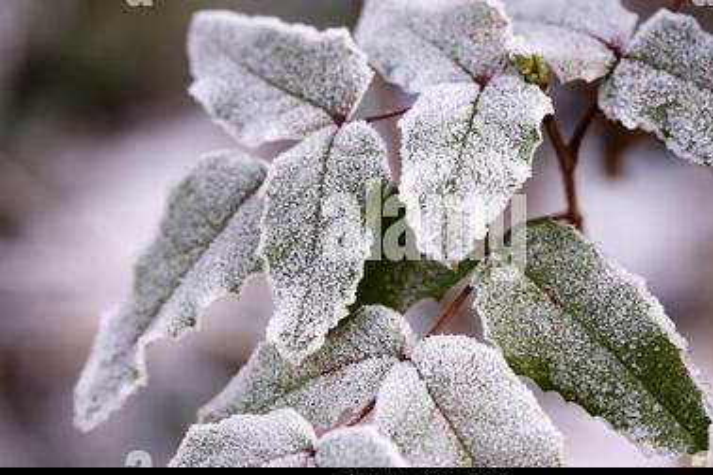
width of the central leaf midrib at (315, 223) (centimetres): 0.1
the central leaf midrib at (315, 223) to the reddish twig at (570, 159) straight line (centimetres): 6.0
